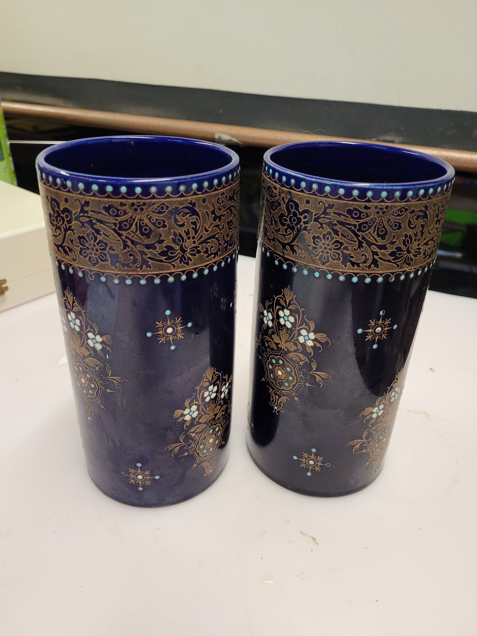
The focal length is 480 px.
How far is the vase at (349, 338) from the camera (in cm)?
31.1
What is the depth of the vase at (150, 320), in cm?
29.6
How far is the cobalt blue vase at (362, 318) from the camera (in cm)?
31.1
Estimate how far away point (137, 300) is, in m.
0.244
